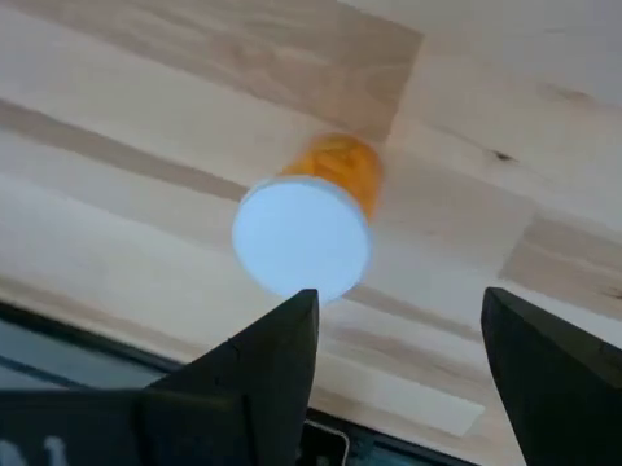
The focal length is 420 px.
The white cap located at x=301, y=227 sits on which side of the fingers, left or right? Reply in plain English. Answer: To line up with the white cap located at x=301, y=227, the gripper must shift left.
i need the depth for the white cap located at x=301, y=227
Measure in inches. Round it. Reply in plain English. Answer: In this image, the depth of the white cap located at x=301, y=227 is roughly 5 inches.
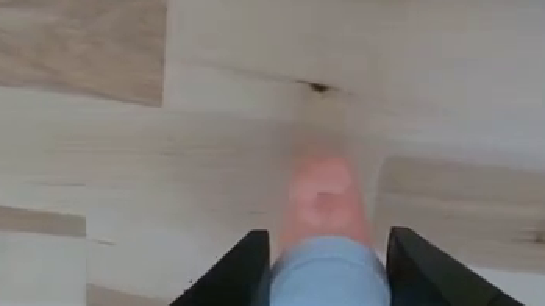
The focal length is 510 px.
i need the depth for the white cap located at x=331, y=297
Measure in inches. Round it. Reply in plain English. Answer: In this image, the depth of the white cap located at x=331, y=297 is roughly 4 inches.
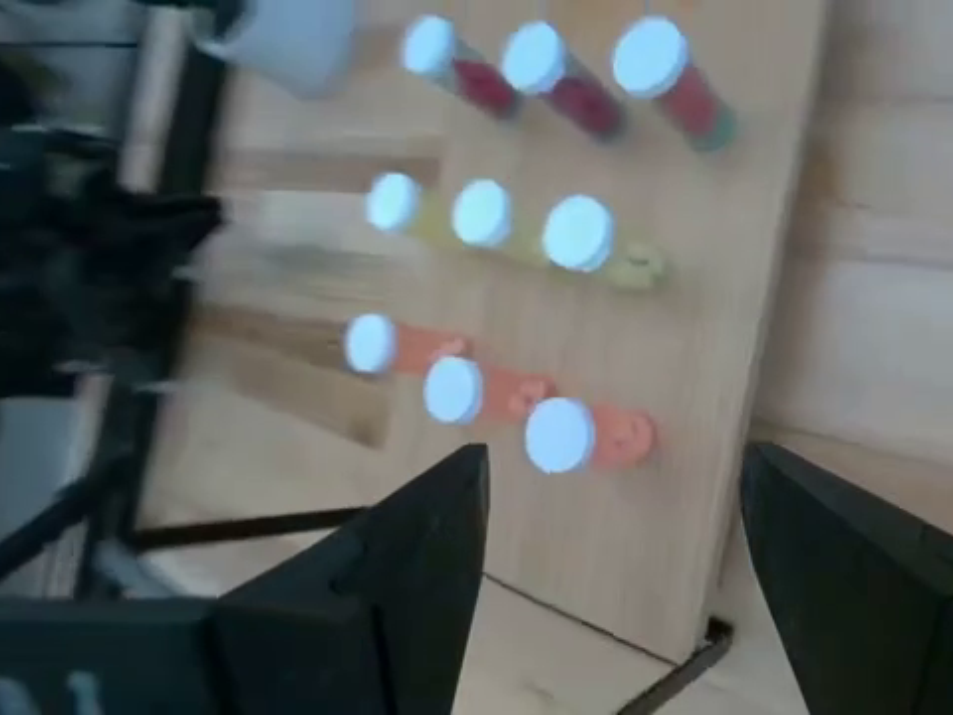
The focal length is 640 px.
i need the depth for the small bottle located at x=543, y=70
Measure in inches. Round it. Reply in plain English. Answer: In this image, the depth of the small bottle located at x=543, y=70 is roughly 10 inches.
